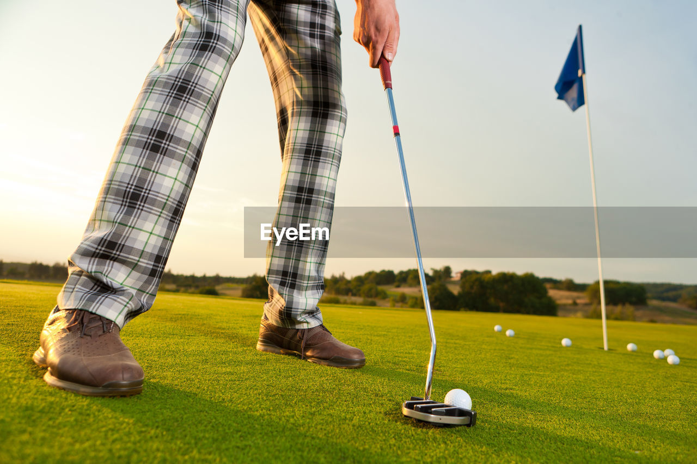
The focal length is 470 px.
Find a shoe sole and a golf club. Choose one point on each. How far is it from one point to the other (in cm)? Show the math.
Shoe sole: at (316, 361), depth ≈ 114.2 cm
Golf club: at (426, 402), depth ≈ 78.3 cm
Gap across the image ≈ 20.8 cm
Depth gap = 114.2 - 78.3 = 35.9 cm
Straight-line distance = √(gap across the image² + depth gap²) = √(20.8² + 35.9²) = 41.5 cm
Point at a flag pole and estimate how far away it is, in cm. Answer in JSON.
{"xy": [595, 211], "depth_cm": 251.1}
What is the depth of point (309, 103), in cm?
133.3
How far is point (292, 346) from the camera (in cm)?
120.7
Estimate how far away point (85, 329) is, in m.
0.783
